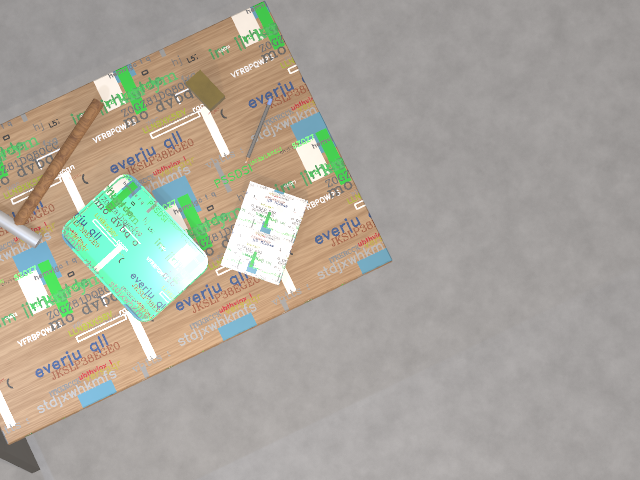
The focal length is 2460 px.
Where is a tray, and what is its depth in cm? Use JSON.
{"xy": [135, 248], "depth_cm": 484.3}
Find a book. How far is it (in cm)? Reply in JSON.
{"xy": [264, 233], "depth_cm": 484.1}
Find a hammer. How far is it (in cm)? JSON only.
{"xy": [48, 179], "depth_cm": 484.0}
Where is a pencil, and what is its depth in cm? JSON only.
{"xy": [259, 129], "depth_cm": 487.6}
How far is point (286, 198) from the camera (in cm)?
485.2
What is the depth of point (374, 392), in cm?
548.1
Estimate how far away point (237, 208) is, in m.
4.860
